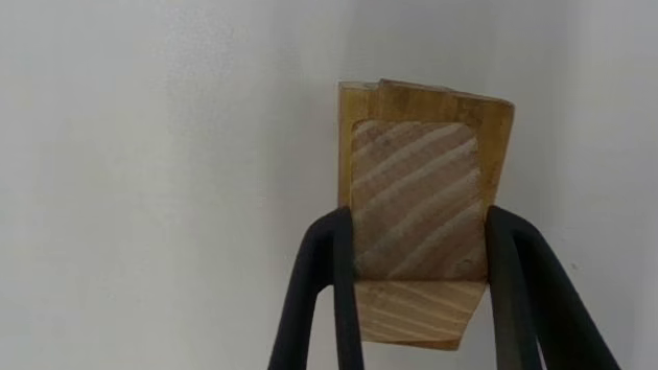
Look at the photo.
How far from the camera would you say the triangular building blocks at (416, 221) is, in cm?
I'd estimate 12.3 centimeters.
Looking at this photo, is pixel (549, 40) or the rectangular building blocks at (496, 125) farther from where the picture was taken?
My answer is pixel (549, 40).
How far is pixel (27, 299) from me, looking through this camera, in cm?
I'd estimate 19.8 centimeters.
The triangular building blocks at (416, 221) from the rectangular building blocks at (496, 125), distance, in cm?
I get 2.5 centimeters.
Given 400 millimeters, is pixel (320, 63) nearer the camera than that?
Yep.
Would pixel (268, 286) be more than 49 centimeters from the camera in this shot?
Nope.
